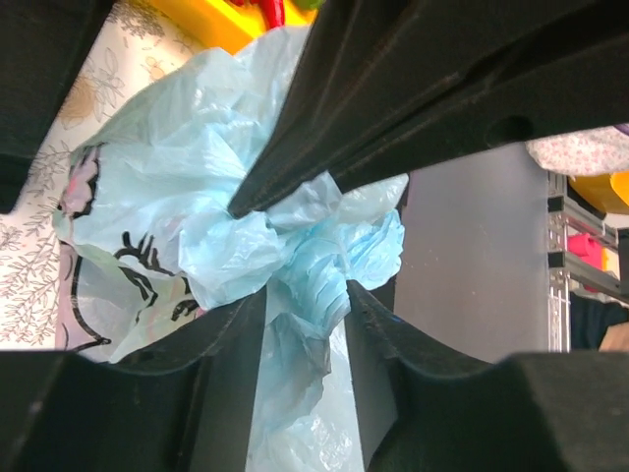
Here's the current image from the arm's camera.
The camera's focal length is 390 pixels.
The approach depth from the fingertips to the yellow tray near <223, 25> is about 10.1 in.
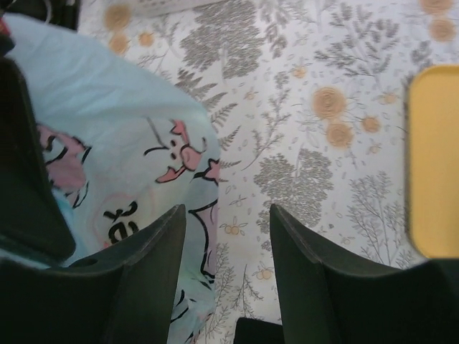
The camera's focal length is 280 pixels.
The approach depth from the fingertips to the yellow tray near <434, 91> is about 7.9 in.
